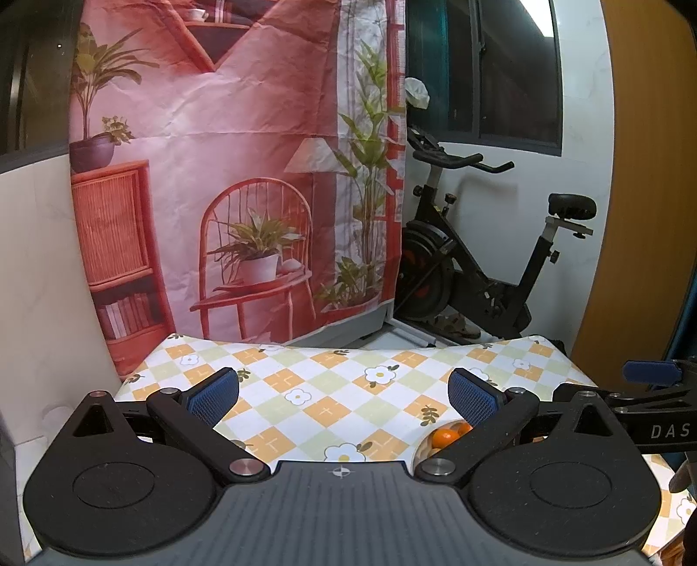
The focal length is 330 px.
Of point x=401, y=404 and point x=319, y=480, point x=401, y=404 is lower.
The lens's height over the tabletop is 364 mm.
